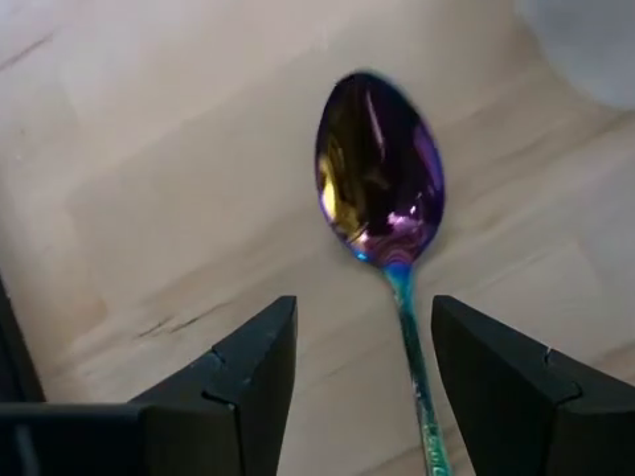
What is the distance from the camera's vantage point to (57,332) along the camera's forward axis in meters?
0.147

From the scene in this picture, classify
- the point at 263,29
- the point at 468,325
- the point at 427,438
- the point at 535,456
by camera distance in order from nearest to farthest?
the point at 535,456 → the point at 468,325 → the point at 427,438 → the point at 263,29

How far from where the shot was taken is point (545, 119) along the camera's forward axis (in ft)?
0.401

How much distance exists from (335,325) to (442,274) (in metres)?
0.035

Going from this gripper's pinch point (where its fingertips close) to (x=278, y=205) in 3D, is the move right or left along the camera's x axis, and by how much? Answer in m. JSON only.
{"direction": "left", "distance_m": 0.026}

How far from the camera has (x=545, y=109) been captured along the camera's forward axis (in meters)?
0.123

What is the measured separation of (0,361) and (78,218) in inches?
2.07

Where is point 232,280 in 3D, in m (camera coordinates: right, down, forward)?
(-0.027, 0.014, 0.137)

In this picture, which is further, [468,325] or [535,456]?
[468,325]

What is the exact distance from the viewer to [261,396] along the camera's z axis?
0.068m

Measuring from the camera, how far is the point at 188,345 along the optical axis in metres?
0.137

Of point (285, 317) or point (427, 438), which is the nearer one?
point (285, 317)

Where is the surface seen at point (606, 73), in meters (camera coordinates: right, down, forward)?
(0.083, -0.047, 0.120)

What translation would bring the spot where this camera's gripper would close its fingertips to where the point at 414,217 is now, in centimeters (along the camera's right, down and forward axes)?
(1.4, -2.6, 1.0)

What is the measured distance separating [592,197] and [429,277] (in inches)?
1.99

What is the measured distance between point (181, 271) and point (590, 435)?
0.390 feet

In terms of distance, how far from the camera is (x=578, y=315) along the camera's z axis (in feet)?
0.379

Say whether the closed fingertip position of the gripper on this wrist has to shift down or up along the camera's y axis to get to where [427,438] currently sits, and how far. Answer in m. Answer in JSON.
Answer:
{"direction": "down", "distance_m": 0.037}

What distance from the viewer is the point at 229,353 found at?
0.236 feet

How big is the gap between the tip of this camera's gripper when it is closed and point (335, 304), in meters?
0.022

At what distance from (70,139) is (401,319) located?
129mm

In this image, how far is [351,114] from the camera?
4.89 inches

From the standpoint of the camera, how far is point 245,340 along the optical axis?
78mm

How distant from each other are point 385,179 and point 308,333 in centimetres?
5.2

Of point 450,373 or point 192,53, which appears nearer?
point 450,373

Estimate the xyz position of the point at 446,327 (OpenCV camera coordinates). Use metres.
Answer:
(0.029, 0.020, 0.094)

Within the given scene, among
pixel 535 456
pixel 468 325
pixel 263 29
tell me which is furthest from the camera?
pixel 263 29
